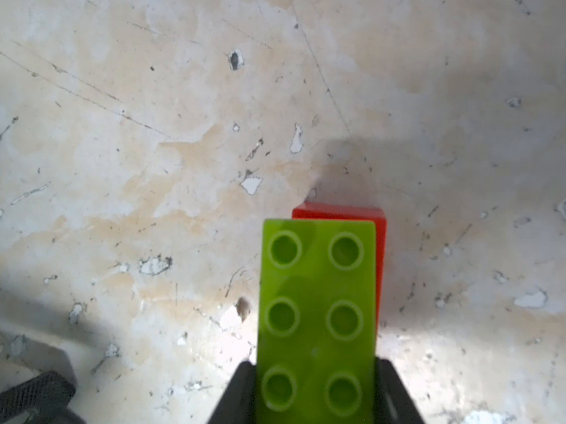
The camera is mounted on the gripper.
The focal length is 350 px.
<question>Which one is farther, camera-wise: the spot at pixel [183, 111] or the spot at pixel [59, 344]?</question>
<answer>The spot at pixel [59, 344].</answer>
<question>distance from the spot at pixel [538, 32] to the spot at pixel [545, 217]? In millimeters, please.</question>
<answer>59 millimeters.</answer>
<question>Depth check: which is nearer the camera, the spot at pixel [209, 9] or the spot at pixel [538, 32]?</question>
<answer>The spot at pixel [538, 32].</answer>
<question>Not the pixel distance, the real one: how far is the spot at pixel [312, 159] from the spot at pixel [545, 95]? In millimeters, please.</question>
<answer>82 millimeters.</answer>
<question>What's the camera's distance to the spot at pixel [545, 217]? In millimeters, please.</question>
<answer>116 millimeters.</answer>
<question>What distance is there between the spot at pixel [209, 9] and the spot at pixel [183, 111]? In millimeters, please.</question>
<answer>38 millimeters.</answer>
